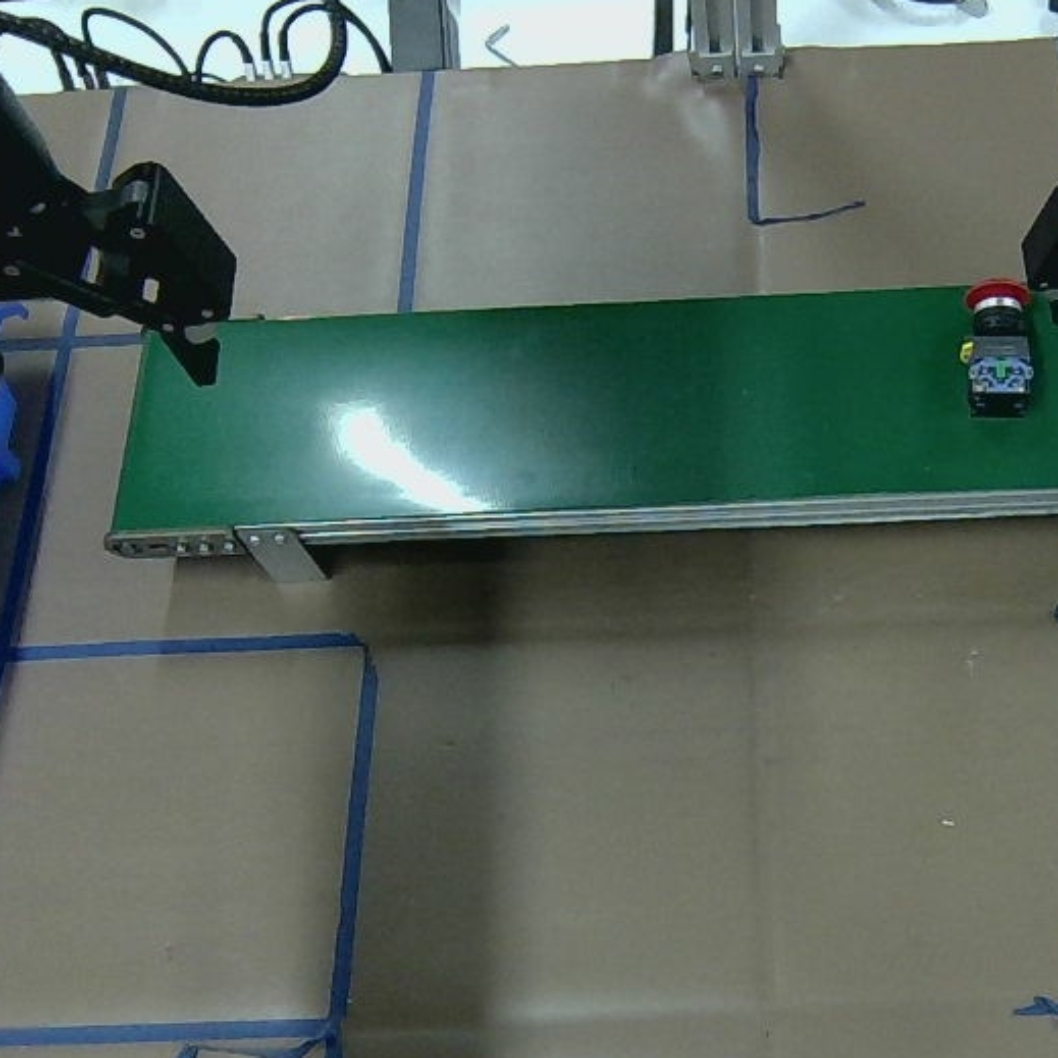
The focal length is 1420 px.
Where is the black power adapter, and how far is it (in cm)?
(425, 29), 121.0 cm
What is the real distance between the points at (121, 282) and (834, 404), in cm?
45.0
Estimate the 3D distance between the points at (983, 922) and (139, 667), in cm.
54.2
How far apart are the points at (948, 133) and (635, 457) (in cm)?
38.3
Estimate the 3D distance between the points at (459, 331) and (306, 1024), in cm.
42.9
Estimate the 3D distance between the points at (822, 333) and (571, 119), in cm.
31.5
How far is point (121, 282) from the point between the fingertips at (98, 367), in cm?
7.6
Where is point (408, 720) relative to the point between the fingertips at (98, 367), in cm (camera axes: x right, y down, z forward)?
6.4, 16.1, 28.3
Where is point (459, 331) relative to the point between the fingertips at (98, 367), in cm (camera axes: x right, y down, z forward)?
8.9, -8.4, 31.4
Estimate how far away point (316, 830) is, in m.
0.844
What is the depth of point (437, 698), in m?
0.878
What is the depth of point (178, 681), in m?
0.895
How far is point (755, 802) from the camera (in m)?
0.839
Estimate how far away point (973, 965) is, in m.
0.793
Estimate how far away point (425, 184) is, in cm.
104.4
